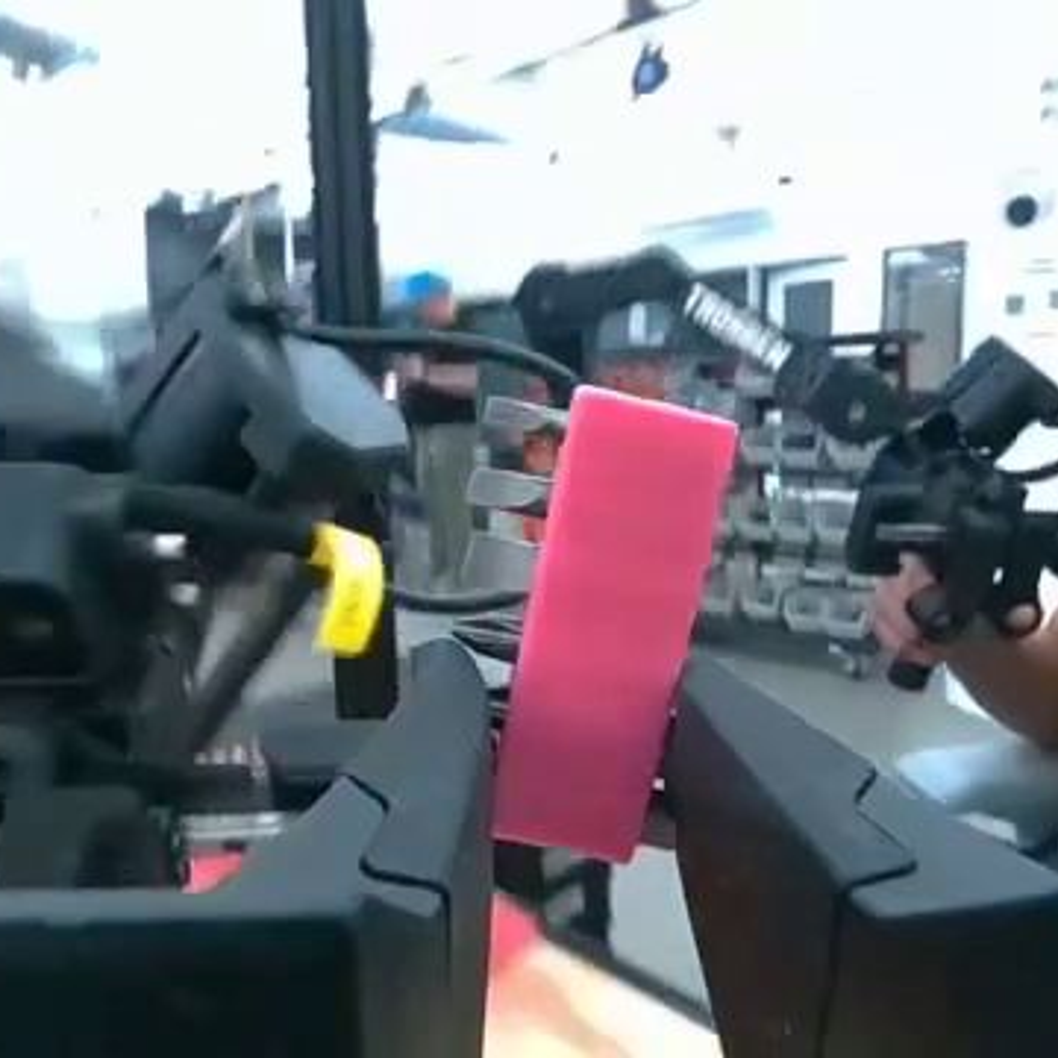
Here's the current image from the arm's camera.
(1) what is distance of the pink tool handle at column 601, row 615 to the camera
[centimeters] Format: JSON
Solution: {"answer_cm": 9.7}
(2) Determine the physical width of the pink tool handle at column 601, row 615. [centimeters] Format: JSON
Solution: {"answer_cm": 1.7}
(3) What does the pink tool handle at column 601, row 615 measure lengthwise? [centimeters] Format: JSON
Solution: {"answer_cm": 4.8}
